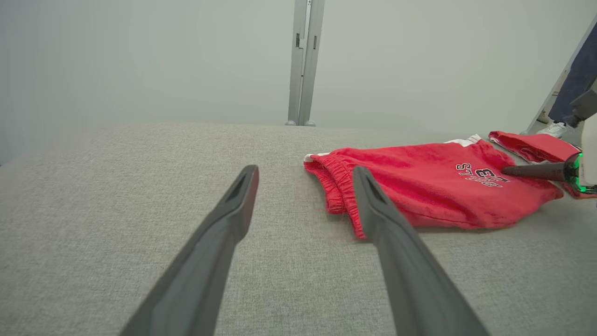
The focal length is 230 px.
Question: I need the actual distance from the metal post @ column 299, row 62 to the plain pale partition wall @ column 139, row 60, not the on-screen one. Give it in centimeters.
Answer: about 44.6cm

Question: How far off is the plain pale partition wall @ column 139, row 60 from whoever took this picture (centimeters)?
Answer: about 60.5cm

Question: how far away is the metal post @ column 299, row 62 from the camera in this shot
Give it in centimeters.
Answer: about 66.5cm

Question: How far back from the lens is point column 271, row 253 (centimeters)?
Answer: about 20.7cm

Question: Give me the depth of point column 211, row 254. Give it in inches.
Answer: about 2.5in

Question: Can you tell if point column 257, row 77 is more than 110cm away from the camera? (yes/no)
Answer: no

